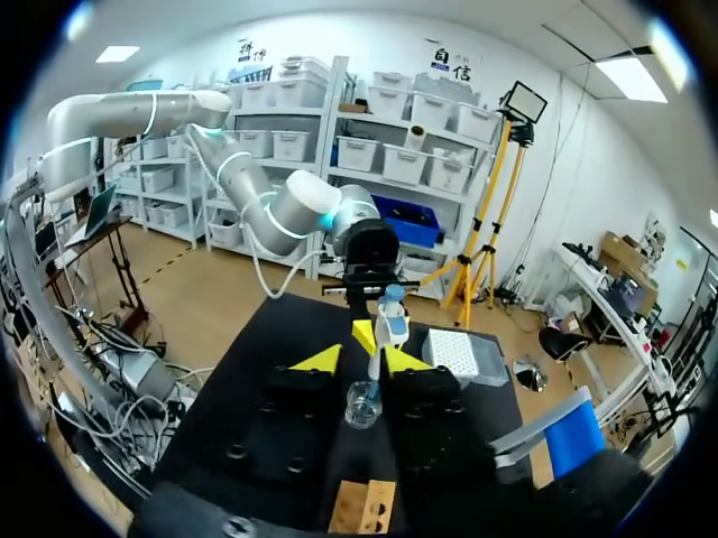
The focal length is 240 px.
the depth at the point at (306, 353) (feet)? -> 1.6ft.
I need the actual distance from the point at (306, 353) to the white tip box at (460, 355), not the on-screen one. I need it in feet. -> 1.1ft.
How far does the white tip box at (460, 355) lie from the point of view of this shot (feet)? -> 1.5ft.
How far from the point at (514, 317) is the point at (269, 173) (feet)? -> 9.3ft.
